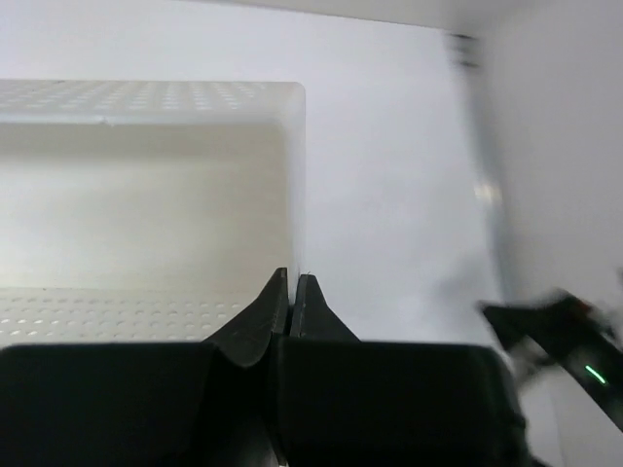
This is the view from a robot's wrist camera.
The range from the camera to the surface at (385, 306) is 61 cm.
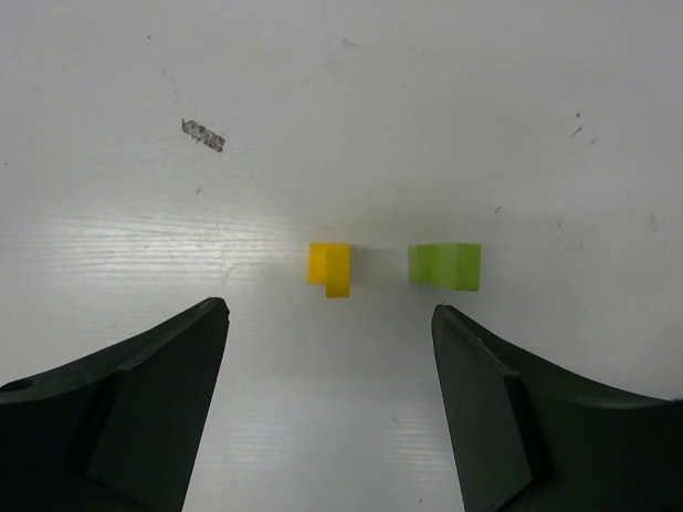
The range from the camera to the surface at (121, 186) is 28 cm.
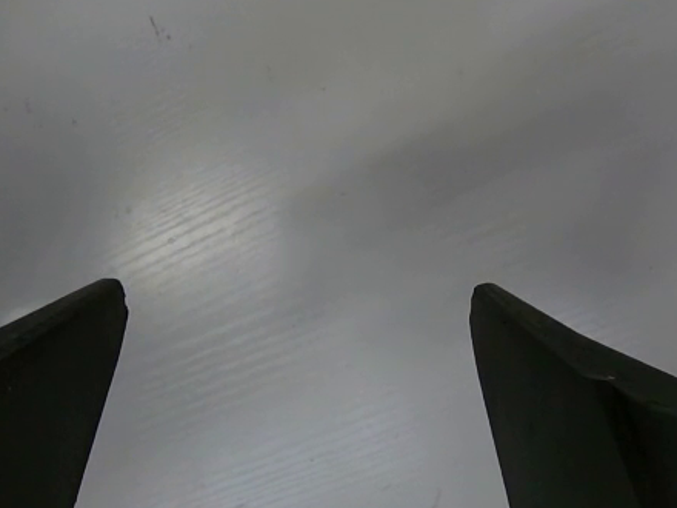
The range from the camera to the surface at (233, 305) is 28 cm.
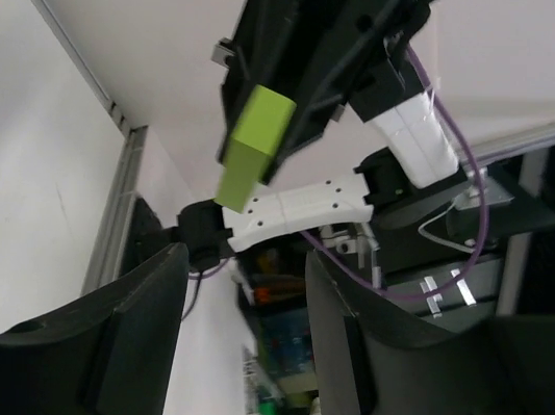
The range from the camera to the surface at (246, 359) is 96 cm.
